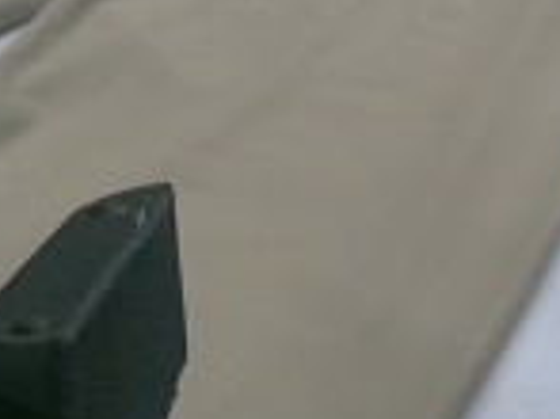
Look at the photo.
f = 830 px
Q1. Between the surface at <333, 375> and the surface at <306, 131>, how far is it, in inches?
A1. Roughly 3.1 in

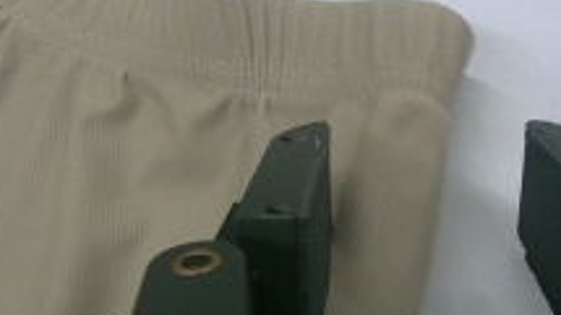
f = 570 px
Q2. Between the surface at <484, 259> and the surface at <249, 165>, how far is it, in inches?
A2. Roughly 2.4 in

